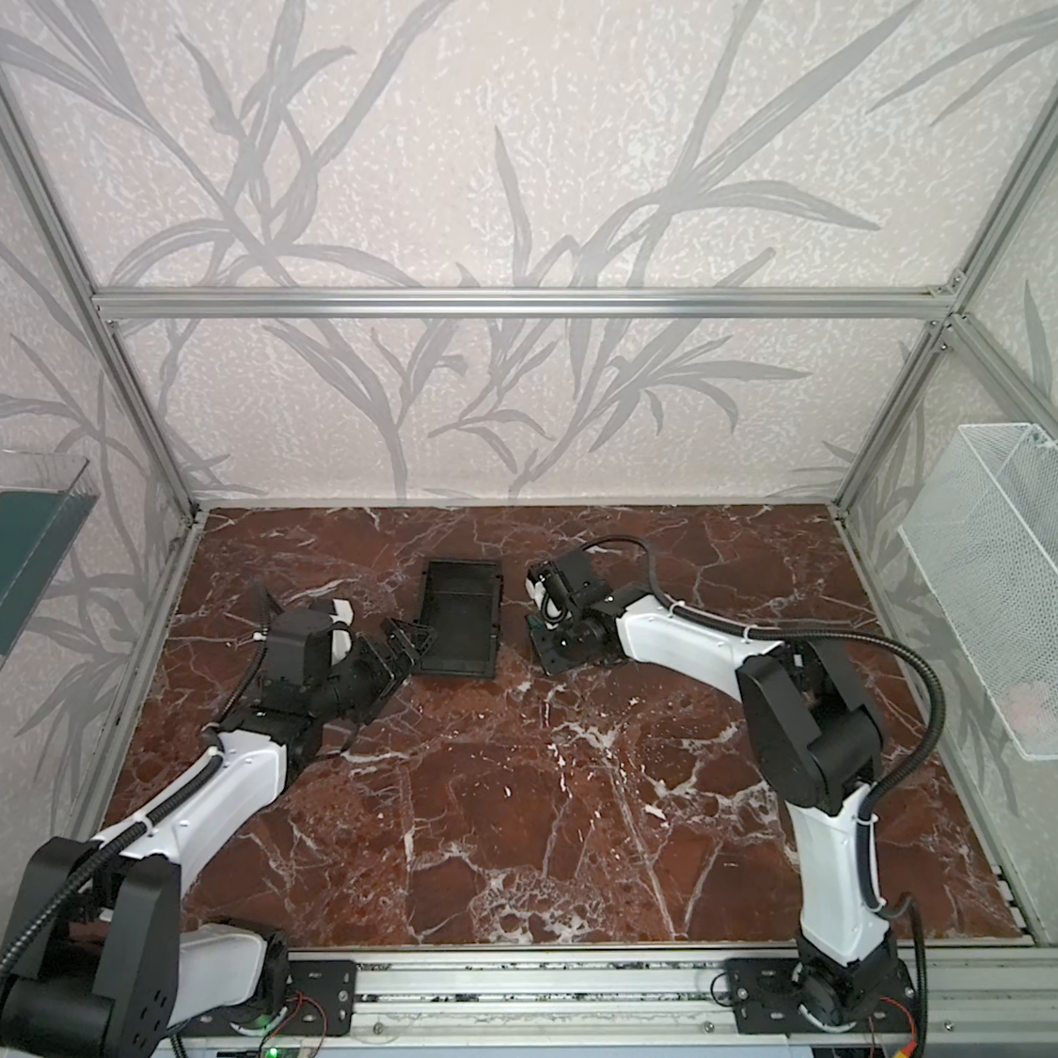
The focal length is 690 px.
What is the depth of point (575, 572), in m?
0.815
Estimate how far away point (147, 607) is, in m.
1.152
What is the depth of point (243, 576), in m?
1.139
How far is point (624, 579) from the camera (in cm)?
113.8
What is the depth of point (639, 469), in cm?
123.4
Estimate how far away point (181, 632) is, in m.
1.070
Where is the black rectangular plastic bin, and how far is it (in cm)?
(429, 645), 81.7 cm
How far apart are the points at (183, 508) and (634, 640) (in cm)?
88.9
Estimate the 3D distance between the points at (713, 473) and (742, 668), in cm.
75.2
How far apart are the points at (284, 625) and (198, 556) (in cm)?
55.6
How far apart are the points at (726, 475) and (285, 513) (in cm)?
79.5
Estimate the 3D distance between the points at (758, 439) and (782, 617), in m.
0.314
